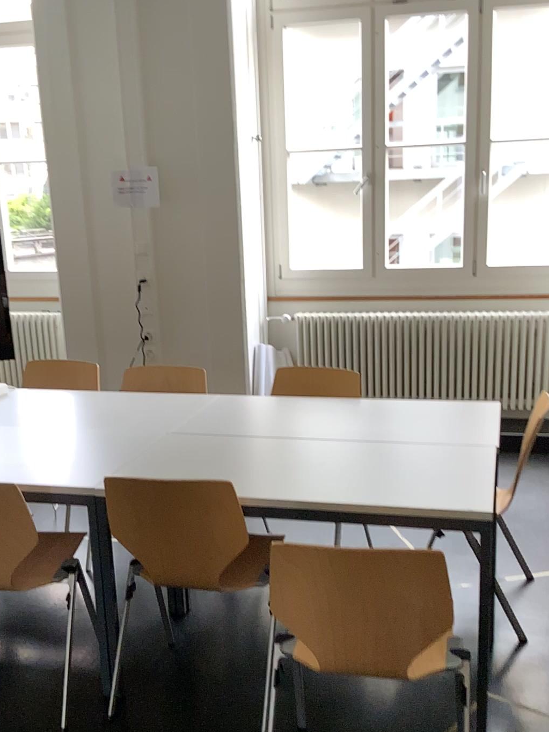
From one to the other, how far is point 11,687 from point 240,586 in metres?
0.88

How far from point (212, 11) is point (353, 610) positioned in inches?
152

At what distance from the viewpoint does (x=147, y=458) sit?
3.00 meters

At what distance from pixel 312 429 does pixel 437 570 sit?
46.5 inches

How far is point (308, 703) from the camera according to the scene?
8.62ft

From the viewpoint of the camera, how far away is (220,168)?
16.3 ft

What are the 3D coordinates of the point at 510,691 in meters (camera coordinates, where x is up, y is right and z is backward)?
(-1.04, 0.75, -2.69)

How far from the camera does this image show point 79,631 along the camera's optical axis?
312 cm

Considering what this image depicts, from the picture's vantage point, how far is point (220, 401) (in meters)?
3.54

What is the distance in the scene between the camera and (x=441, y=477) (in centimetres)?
263

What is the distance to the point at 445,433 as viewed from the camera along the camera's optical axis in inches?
118

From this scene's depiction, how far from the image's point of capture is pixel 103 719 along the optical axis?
2.64m

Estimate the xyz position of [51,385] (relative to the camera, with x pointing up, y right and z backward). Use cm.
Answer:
(-9, -107, -411)

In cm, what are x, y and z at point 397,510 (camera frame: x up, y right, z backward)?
(-40, 34, -238)

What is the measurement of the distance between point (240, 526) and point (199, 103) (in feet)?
10.3

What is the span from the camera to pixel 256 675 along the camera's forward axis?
9.32ft
